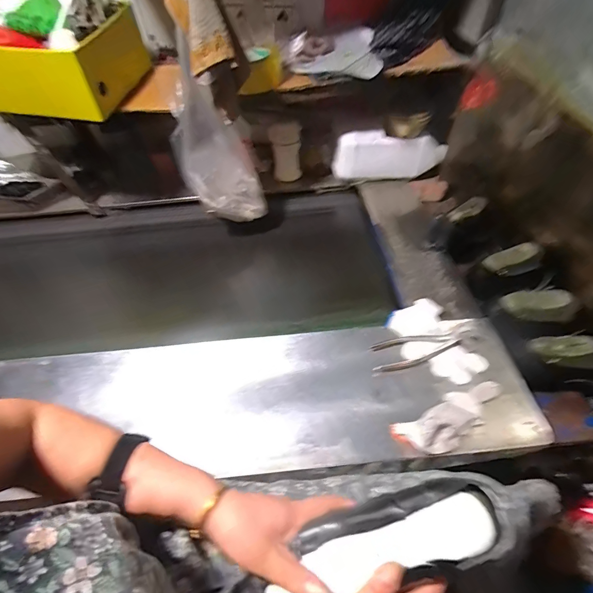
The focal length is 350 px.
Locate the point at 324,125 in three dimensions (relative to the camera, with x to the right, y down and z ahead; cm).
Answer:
(7.0, -42.5, 87.5)

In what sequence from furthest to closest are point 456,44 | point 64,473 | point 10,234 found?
point 10,234, point 456,44, point 64,473

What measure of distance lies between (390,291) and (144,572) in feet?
1.977

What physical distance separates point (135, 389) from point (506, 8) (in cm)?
95.6

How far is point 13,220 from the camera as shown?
940mm

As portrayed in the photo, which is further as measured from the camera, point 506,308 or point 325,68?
point 325,68

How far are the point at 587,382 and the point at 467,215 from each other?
0.374m

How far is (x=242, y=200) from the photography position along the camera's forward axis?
79.2cm

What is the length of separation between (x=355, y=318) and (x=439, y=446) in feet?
0.866

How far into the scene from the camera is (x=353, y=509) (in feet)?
1.186

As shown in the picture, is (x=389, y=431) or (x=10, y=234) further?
(x=10, y=234)

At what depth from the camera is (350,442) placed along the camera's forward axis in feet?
1.664

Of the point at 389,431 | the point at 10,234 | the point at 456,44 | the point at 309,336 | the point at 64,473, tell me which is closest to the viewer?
the point at 64,473

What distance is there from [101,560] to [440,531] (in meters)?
0.286

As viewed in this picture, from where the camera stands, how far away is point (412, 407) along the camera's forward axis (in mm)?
535

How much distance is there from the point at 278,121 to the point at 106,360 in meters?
0.703

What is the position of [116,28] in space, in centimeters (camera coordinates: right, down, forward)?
(-34.5, -51.6, 67.8)

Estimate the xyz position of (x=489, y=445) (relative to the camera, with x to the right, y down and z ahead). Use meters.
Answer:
(0.271, 0.210, 0.494)

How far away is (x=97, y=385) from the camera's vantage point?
0.591 m

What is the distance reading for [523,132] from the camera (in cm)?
69.0

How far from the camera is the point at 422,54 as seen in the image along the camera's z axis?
2.607 feet

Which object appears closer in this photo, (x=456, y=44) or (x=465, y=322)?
(x=465, y=322)

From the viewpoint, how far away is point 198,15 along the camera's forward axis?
22.09 inches
